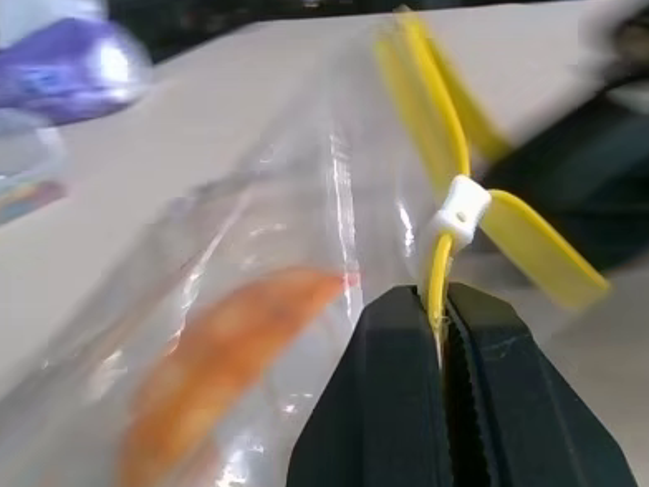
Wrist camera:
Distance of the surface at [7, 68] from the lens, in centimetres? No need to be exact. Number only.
56
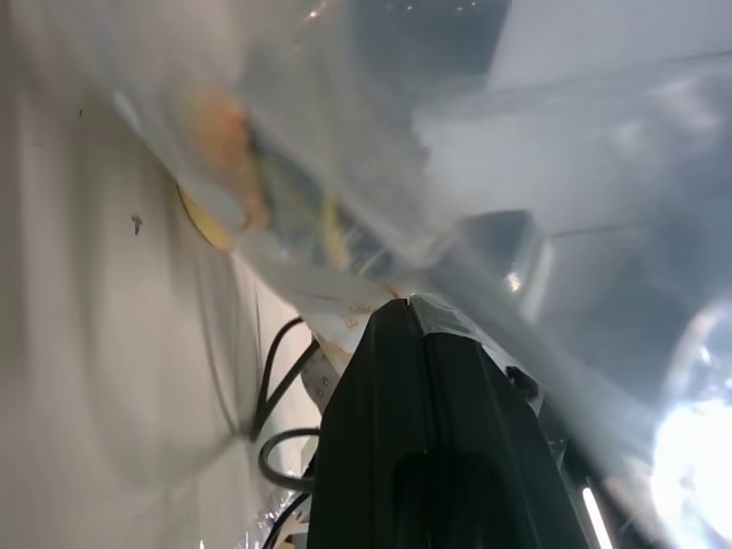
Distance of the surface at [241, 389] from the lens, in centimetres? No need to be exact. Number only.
29
